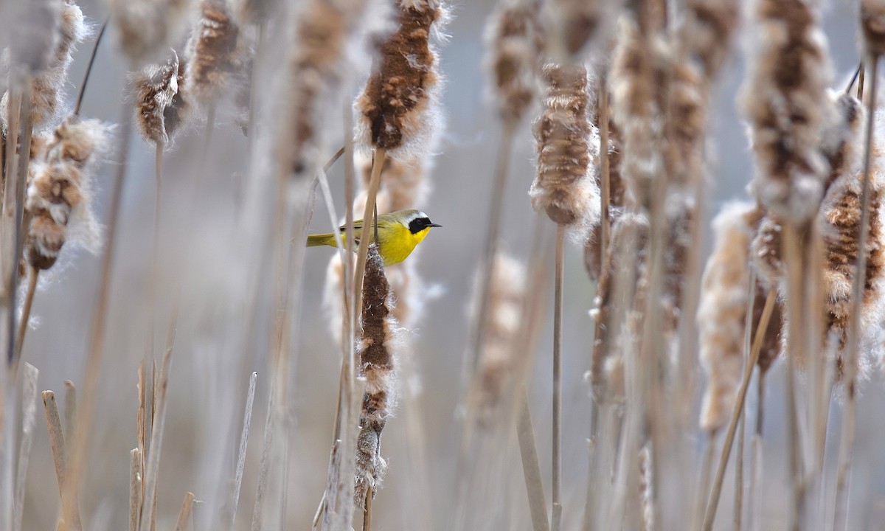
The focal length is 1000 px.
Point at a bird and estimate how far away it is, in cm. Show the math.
Pixel: (389, 234)
Edges: (307, 242), (442, 226)
Span in the image = √((442 - 307)² + (242 - 226)²) = 136 px
Physical span ≈ 11.2 cm
Distance = focal length × physical span / span in the image = 1000 × 11.2 / 136 = 82.4 cm
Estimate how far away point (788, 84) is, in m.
0.29
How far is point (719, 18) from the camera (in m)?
0.30
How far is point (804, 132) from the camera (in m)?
0.29
